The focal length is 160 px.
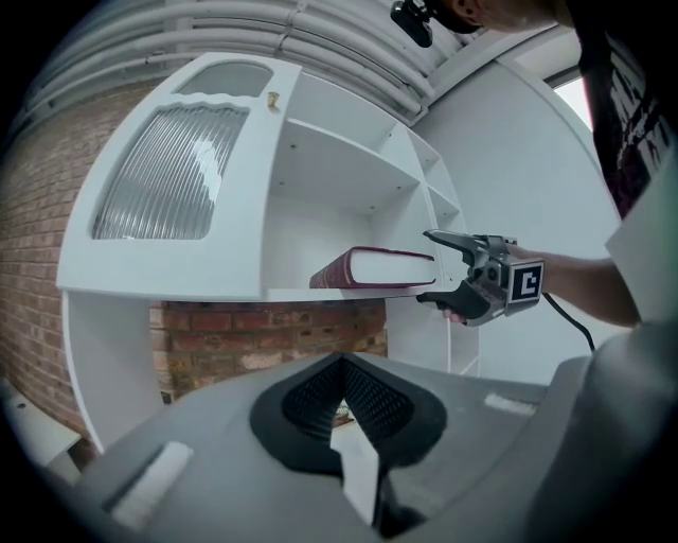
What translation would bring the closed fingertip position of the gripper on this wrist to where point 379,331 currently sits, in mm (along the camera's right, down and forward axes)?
(149, 188, 511)

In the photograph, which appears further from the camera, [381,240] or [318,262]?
[381,240]

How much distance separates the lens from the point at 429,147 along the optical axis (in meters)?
0.550

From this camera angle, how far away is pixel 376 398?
7.1 centimetres

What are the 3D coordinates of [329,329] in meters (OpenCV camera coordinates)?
(-0.038, 0.192, 0.520)

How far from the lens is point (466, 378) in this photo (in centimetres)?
5.8

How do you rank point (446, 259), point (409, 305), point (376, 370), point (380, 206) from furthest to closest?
point (446, 259) → point (380, 206) → point (409, 305) → point (376, 370)

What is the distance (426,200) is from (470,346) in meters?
0.555

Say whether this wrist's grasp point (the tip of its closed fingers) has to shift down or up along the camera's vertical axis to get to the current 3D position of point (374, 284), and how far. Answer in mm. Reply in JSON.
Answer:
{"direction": "up", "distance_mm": 38}

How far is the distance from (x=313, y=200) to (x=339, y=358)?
487 mm

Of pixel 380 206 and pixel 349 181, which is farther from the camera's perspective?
pixel 380 206

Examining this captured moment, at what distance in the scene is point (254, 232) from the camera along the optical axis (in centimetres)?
15.8

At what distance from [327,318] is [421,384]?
479 millimetres

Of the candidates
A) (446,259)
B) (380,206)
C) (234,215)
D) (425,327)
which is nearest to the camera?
(234,215)

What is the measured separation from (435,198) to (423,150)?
30.7 centimetres

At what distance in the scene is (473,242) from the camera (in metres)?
0.204

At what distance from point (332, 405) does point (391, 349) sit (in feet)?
1.621

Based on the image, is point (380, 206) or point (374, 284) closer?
point (374, 284)

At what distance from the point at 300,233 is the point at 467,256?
0.405 meters

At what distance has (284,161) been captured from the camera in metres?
0.320

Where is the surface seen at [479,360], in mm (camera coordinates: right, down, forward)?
(522, 333, 448)

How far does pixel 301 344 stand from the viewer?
1.529 feet

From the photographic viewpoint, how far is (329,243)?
49.2cm

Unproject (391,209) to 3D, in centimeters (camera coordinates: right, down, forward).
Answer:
(16.9, -21.3, 50.7)

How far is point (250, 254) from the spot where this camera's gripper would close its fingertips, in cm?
13.3

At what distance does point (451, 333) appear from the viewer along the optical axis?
1.830 feet

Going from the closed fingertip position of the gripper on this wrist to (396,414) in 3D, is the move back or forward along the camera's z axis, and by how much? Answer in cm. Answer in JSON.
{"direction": "back", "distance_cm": 5.2}
